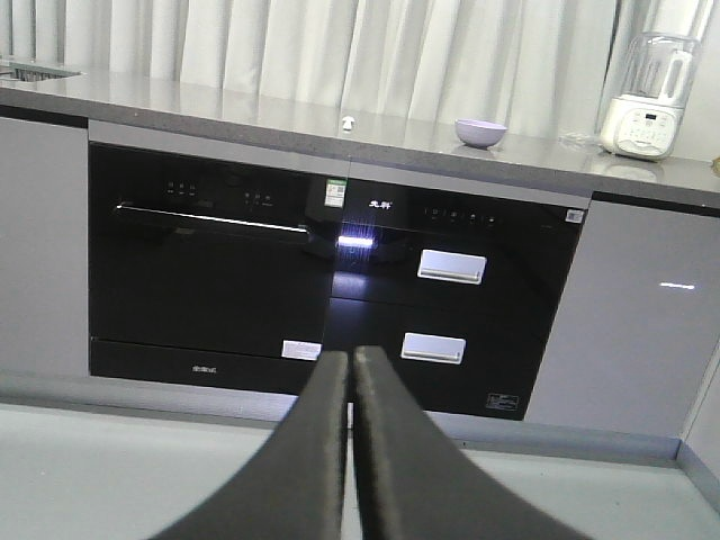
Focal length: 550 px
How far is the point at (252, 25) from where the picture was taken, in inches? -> 69.7 inches
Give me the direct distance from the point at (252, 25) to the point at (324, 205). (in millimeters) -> 784 millimeters
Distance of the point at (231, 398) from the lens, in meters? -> 1.517 meters
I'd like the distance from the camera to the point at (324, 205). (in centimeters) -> 132.6 centimeters
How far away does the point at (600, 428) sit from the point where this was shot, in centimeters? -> 158.8 centimeters
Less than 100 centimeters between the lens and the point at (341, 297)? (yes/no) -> No
